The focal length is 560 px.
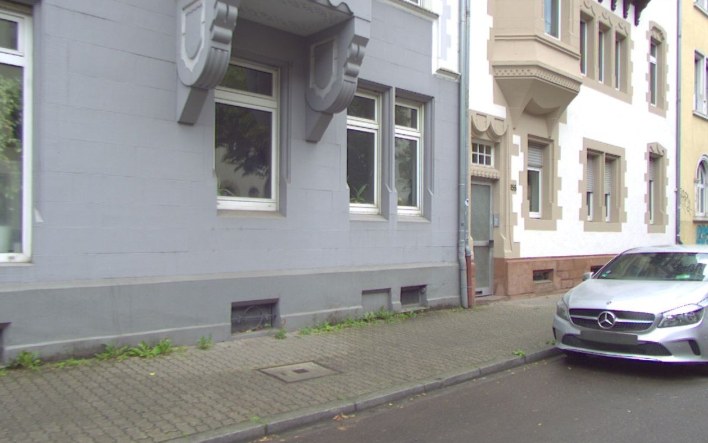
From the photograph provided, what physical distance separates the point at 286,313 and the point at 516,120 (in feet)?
22.4

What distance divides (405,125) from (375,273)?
359 centimetres

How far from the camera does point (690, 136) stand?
1951 centimetres

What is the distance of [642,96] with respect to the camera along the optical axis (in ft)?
54.6

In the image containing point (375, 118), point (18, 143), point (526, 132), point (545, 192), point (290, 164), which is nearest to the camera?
point (18, 143)

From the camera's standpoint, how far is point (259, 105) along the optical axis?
25.3ft

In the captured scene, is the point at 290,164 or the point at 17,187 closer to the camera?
the point at 17,187

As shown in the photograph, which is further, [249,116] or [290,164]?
[249,116]

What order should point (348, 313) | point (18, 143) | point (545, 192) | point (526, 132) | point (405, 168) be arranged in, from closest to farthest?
point (18, 143) < point (348, 313) < point (405, 168) < point (526, 132) < point (545, 192)

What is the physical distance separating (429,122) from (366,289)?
323 cm

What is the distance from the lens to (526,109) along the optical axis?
40.3 ft

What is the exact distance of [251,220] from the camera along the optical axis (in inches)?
288

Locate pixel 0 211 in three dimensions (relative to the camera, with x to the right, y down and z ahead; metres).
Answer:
(-3.64, -0.10, 5.49)

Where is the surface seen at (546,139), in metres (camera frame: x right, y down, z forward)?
(4.32, -1.77, 12.99)

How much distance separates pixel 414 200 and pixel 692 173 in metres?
13.9

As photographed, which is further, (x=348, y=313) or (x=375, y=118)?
(x=375, y=118)

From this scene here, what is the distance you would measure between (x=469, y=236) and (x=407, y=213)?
1607 mm

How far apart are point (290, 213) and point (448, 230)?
11.9 ft

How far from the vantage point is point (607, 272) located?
8083 mm

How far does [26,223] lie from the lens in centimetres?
563

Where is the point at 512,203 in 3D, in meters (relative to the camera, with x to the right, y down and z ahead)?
(3.24, -0.35, 11.78)

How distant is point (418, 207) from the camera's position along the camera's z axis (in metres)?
10.1

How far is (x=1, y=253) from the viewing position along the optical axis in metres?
5.44
